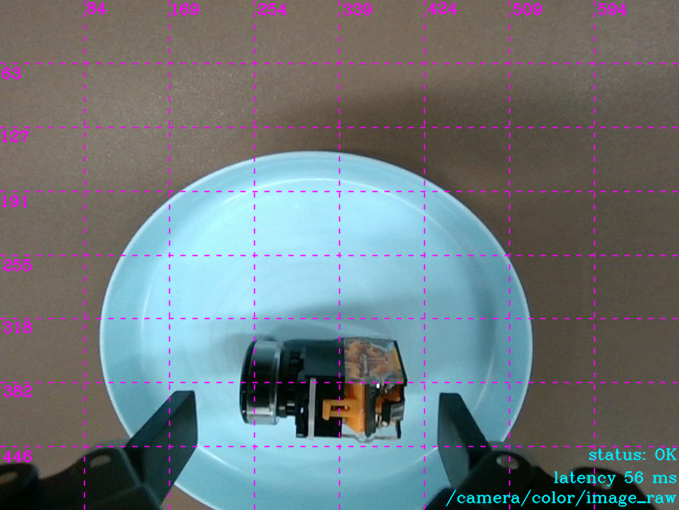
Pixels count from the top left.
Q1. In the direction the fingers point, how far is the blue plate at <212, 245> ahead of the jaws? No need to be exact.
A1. 2 cm

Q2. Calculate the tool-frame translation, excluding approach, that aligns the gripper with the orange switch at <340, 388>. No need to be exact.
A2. right 1 cm; up 1 cm

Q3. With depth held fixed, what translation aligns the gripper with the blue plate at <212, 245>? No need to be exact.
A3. left 5 cm; up 7 cm

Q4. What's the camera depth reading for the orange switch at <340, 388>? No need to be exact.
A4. 16 cm

